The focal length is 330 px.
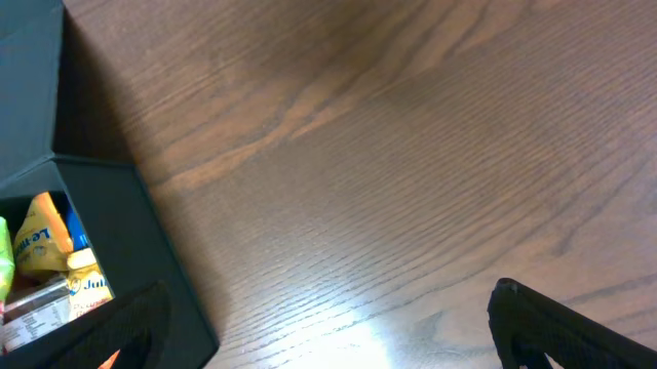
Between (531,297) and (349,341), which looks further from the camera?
(349,341)

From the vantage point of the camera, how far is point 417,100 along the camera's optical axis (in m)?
0.27

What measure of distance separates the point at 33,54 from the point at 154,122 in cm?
11.3

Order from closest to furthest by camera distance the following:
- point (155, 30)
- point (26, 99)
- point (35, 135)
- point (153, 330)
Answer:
point (153, 330) < point (35, 135) < point (26, 99) < point (155, 30)

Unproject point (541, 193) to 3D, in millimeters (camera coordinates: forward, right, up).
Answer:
(261, 171, -8)

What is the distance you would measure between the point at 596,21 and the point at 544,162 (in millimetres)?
118

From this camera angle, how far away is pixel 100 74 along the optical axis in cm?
30.4

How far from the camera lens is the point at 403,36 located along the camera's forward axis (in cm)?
27.5

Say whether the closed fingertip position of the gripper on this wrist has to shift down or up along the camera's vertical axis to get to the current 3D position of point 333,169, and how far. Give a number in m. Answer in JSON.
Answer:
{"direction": "up", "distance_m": 0.046}

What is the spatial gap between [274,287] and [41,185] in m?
0.19

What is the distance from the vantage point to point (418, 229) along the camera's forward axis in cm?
27.1

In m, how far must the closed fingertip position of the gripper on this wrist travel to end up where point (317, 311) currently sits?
0.20

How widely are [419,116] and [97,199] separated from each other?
0.830ft

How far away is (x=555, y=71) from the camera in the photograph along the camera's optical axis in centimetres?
26.2

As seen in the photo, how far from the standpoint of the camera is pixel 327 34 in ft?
0.93

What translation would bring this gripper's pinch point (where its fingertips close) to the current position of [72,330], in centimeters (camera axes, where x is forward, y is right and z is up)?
(-3.1, -4.9, 0.6)

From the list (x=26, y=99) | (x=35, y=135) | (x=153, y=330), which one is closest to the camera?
(x=153, y=330)

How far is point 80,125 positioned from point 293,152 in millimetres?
202

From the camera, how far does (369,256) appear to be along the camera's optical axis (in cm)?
27.5

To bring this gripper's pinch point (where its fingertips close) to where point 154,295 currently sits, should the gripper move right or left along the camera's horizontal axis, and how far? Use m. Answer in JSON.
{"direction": "left", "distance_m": 0.045}

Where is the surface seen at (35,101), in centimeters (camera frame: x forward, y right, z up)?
(24.8, -21.8, 6.1)

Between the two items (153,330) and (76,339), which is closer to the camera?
(76,339)

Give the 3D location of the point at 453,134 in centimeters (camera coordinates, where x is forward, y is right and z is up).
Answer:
(27.0, 10.4, 3.9)

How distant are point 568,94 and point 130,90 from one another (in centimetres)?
37.1

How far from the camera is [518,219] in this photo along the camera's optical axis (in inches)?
10.35

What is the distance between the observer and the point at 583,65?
0.852ft
